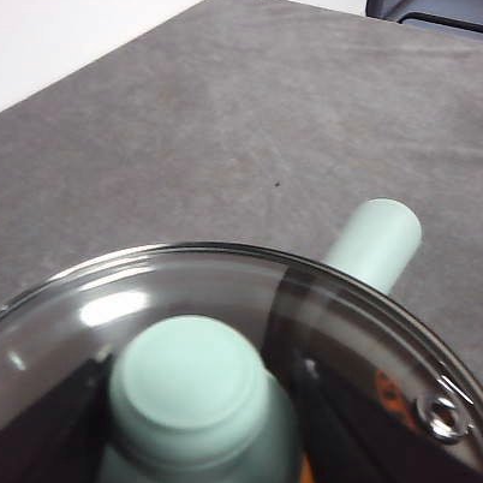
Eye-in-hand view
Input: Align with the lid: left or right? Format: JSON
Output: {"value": "right"}
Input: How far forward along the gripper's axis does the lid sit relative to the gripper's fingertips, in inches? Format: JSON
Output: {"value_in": 2.4}
